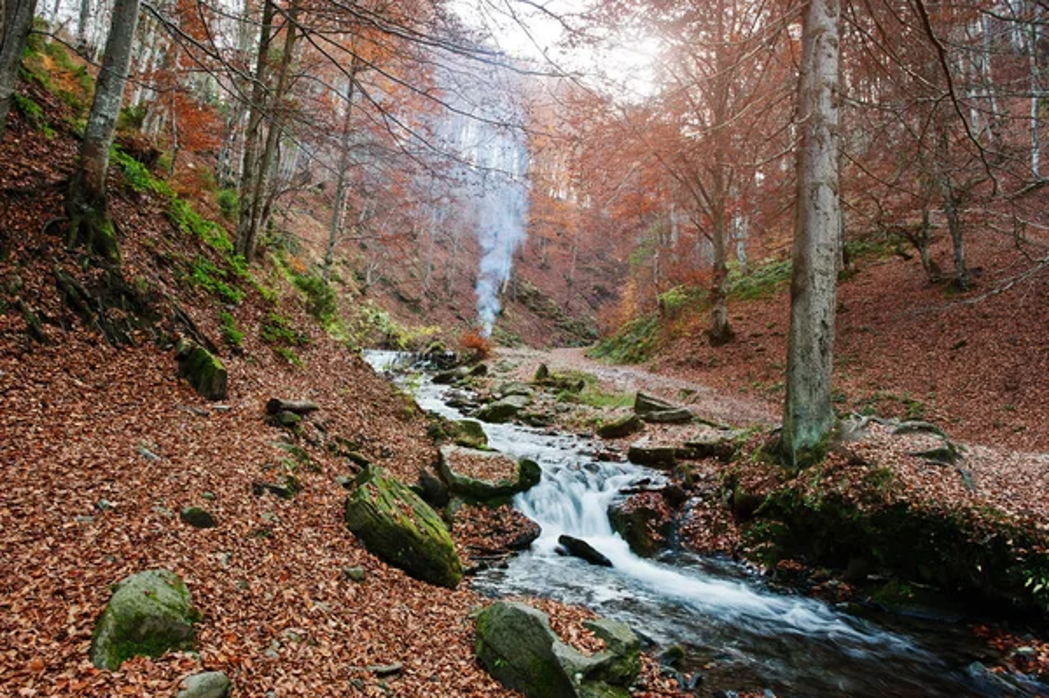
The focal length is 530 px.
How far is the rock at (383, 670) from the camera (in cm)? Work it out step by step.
Edge pixels: (367, 670), (405, 668)
Real span ≈ 27.7 cm
Apparent span = sqrt((405 - 367)^2 + (670 - 668)^2) = 38 px
Depth = focal length * real span / apparent span = 530 * 27.7 / 38 = 386.3 cm
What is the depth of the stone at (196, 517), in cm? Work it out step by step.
Edge pixels: (180, 511), (216, 523)
Real span ≈ 33.3 cm
Apparent span = sqrt((216 - 180)^2 + (523 - 511)^2) = 38 px
Depth = focal length * real span / apparent span = 530 * 33.3 / 38 = 464.4 cm
